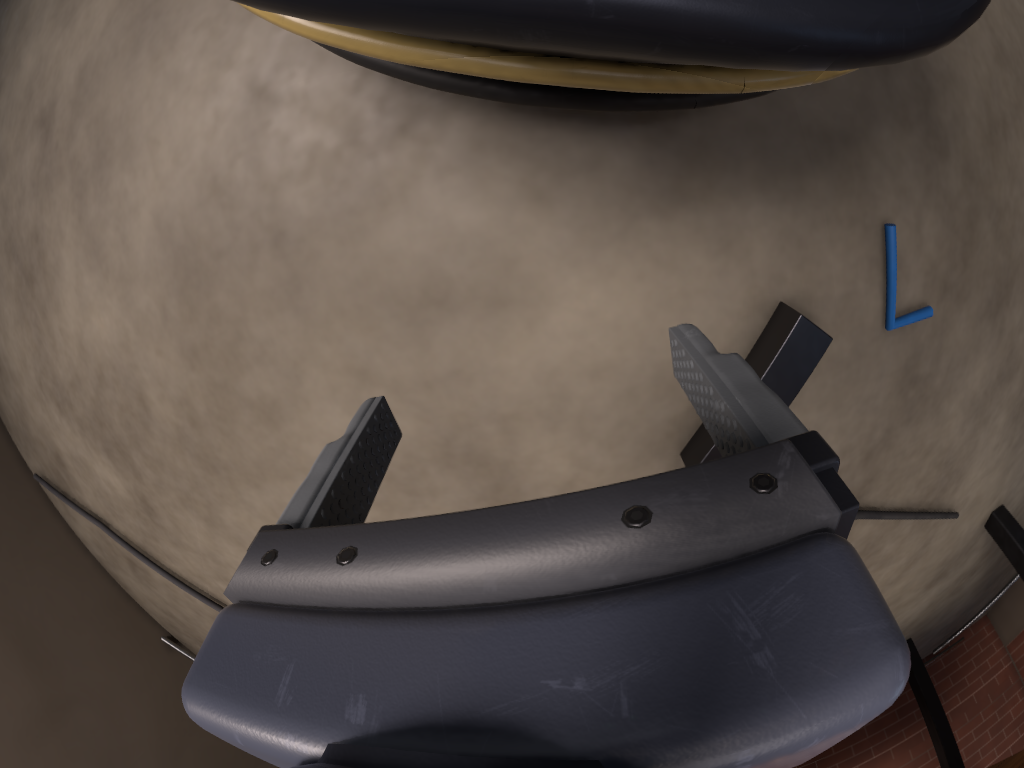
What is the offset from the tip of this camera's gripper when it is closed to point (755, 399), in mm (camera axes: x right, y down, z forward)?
(55, 3, -65)

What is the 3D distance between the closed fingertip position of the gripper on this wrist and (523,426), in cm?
31.9

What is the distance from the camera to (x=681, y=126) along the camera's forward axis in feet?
1.020

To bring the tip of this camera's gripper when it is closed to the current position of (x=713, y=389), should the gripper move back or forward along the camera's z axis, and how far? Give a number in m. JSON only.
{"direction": "back", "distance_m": 0.053}

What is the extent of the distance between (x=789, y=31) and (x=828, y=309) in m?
0.397

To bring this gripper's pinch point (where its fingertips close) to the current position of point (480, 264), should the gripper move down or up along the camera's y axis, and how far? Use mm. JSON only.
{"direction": "up", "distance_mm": 114}

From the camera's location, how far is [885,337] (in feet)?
1.271

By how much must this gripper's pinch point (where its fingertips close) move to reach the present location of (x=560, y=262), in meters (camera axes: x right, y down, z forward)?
(0.041, -0.115, 0.226)

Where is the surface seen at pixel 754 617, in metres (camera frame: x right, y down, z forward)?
(0.028, 0.027, 0.037)

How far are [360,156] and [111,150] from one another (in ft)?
1.332

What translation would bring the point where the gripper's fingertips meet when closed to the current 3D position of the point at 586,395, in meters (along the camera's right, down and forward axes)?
(0.076, 0.012, 0.293)

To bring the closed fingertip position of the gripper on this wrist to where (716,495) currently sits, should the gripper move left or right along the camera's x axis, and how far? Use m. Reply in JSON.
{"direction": "right", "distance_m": 0.026}

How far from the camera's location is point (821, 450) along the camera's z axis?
68 mm

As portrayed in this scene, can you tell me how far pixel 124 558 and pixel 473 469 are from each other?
123.9cm

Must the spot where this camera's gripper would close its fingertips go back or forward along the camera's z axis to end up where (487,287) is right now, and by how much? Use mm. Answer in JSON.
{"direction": "forward", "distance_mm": 242}

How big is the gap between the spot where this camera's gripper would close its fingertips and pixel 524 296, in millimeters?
259

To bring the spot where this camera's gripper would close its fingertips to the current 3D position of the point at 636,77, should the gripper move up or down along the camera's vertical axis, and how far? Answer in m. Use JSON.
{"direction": "up", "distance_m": 0.153}

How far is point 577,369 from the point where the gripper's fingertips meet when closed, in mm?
286

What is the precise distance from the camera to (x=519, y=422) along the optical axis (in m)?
0.469

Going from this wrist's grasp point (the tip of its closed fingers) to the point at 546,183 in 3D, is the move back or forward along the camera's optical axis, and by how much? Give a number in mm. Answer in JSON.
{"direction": "forward", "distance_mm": 191}
